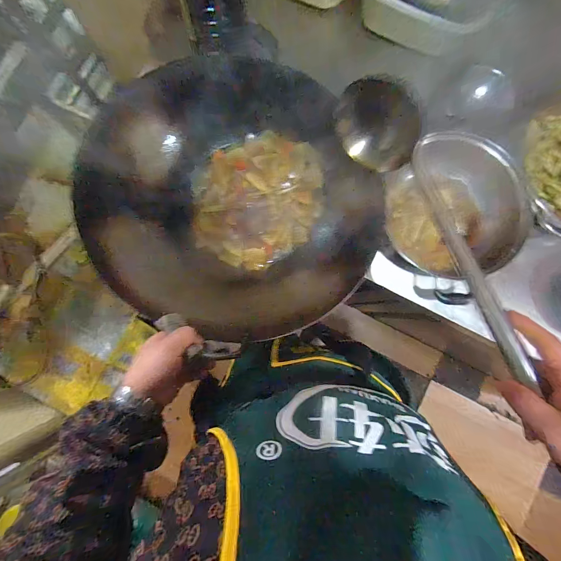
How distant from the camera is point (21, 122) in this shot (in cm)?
96.6

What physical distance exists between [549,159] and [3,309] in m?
1.636

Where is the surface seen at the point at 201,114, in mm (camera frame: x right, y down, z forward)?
(-143, -303, 562)

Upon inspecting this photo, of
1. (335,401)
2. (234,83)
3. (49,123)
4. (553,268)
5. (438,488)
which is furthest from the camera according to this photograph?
(49,123)

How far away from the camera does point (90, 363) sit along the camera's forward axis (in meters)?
1.167

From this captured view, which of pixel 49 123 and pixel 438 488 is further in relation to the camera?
pixel 49 123

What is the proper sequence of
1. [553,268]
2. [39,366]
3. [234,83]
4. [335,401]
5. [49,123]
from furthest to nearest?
[39,366] > [49,123] > [553,268] > [234,83] > [335,401]

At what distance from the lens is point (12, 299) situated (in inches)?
44.68

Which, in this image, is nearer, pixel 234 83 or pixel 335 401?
pixel 335 401

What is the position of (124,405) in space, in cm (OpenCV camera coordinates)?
(-16.6, 13.4, 33.0)

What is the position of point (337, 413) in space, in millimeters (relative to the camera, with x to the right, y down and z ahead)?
(53, 123, 285)

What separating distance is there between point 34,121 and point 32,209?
33.1cm

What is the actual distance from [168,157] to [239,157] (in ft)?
0.427

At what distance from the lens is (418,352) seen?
604 millimetres

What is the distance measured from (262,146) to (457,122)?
45.3cm

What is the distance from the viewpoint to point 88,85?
1.133 m

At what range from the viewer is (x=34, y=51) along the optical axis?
0.905 metres

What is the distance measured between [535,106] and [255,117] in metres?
0.594

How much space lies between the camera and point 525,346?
29.6 centimetres

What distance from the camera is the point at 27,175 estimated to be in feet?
3.517

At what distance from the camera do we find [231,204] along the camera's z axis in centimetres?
58.9

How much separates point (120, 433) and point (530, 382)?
0.406m

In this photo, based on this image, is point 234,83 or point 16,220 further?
point 16,220
